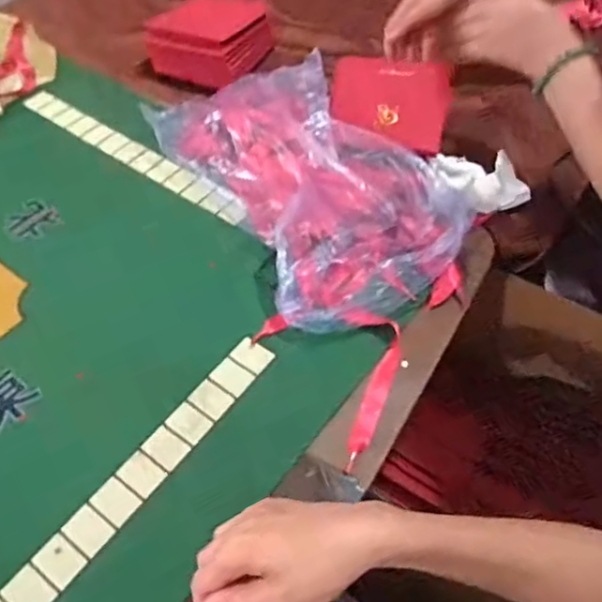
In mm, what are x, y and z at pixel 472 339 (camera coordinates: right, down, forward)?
(250, 57, 886)

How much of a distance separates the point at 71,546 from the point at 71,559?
0.010 m

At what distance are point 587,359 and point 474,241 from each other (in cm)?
25.5

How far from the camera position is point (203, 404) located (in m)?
0.586

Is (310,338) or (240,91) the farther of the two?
(240,91)

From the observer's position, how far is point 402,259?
0.625m

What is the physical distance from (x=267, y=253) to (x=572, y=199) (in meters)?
0.401

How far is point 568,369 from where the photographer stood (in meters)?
0.826

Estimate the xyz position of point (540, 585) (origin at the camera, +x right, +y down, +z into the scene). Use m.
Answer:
(0.160, 0.189, 0.404)

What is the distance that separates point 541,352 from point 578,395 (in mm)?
75

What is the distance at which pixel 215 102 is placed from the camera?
0.806 meters

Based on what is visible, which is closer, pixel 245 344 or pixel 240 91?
pixel 245 344

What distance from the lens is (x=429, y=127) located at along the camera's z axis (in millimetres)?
740

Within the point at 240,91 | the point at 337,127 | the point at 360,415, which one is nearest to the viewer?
the point at 360,415

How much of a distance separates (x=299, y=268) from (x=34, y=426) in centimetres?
29.8

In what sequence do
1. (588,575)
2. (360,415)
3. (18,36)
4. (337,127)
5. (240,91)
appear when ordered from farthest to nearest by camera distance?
1. (18,36)
2. (240,91)
3. (337,127)
4. (360,415)
5. (588,575)

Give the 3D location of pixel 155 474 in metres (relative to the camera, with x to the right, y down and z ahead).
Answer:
(-0.131, 0.155, 0.544)

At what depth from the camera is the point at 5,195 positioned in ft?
2.458

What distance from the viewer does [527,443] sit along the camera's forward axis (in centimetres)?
88.3

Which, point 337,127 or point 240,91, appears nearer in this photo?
point 337,127

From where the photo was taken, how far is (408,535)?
0.391 meters

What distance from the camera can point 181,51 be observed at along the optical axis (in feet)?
2.798

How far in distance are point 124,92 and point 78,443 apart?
532 millimetres
